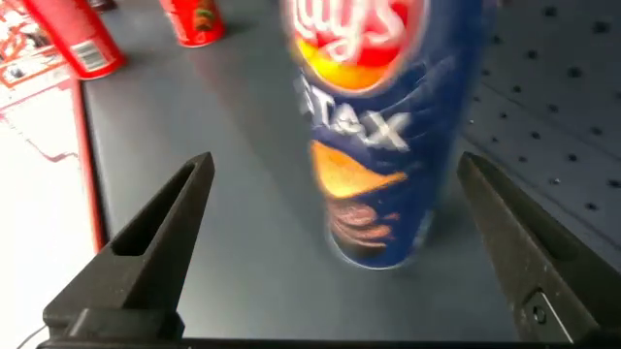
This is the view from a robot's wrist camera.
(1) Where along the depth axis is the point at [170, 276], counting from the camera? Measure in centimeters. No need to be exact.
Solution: Approximately 9 centimeters.
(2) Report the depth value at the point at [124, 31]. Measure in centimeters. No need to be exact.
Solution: Approximately 48 centimeters.
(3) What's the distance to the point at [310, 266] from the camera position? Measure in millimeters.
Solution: Approximately 213 millimeters.
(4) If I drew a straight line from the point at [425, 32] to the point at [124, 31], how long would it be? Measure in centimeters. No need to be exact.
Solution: Approximately 54 centimeters.
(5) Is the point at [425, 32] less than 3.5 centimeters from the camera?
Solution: No.
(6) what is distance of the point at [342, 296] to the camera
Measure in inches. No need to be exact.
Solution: Approximately 8 inches.
